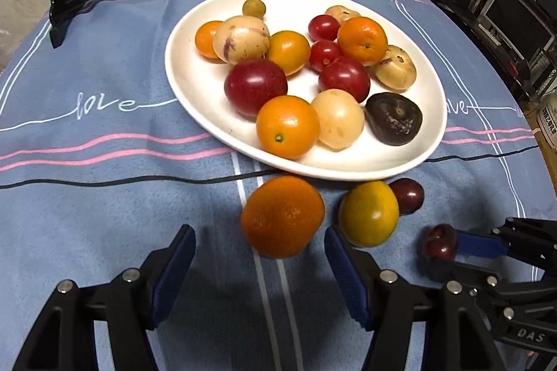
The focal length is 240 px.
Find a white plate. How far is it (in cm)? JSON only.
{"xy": [196, 81], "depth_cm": 17.4}
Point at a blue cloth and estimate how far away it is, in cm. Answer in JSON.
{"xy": [259, 342], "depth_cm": 11.2}
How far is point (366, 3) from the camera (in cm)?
28.8
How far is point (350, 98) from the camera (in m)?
0.145
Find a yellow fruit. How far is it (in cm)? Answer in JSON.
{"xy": [369, 209], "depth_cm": 12.3}
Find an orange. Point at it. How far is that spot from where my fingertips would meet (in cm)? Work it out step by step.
Where the fingertips would meet: pixel (258, 228), depth: about 13.1 cm
Orange: pixel (282, 216), depth: about 11.1 cm
Forward = object depth - fingertip depth = 11.1 - 13.1 = -2.0 cm
Right of the fingertips: about 1.1 cm
Down from the fingertips: about -1.1 cm
Total distance = sqrt(forward^2 + right^2 + down^2) = sqrt((-2.0)^2 + 1.1^2 + (-1.1)^2) = 2.5 cm
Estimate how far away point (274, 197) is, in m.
0.114
